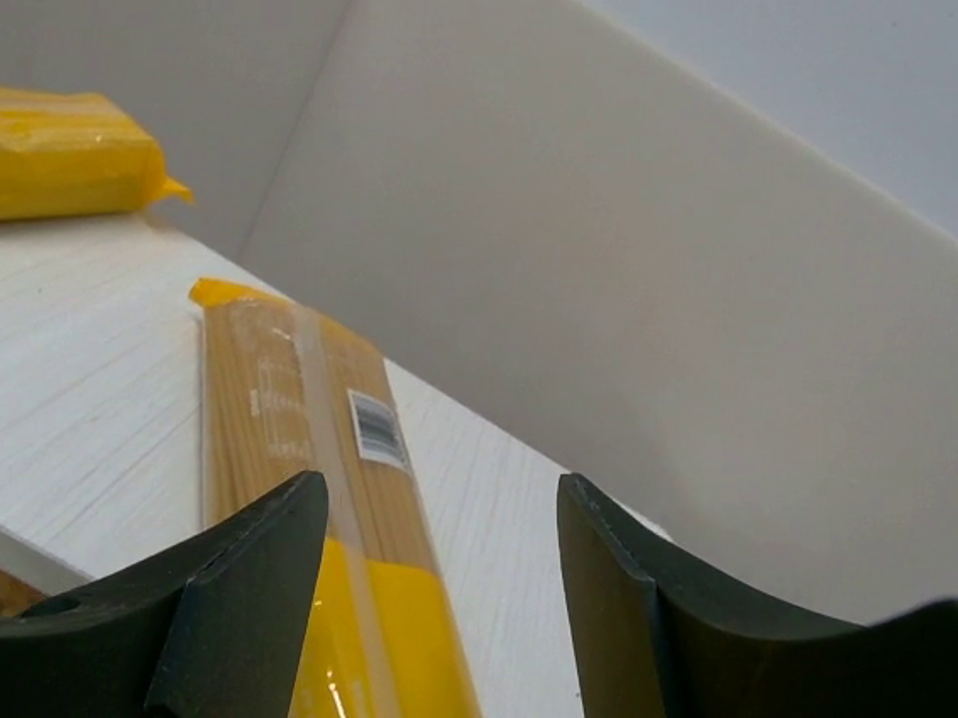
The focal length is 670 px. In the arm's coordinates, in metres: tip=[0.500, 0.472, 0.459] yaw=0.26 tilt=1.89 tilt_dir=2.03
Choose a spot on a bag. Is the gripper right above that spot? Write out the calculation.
Bag: pixel (349, 576)
Where the gripper would land: (349, 613)
Offset right in the picture ≈ -0.002 m
Offset up in the picture ≈ 0.011 m
Picture right, in the arm's axes = (cos(yaw), sin(yaw)) = (cos(0.26), sin(0.26)) = (0.966, 0.257)
Picture up, in the arm's axes = (-sin(yaw), cos(yaw)) = (-0.257, 0.966)
Move = offset right × picture right + offset up × picture up = -0.002 × (0.966, 0.257) + 0.011 × (-0.257, 0.966) = (-0.005, 0.010) m
Target = tip + move = (0.500, 0.472) + (-0.005, 0.010) = (0.495, 0.482) m
Distance to move = √((-0.005)² + 0.010²) = 0.011 m
Lined up (within 0.02 m)? 0.011 < 0.02, so yes
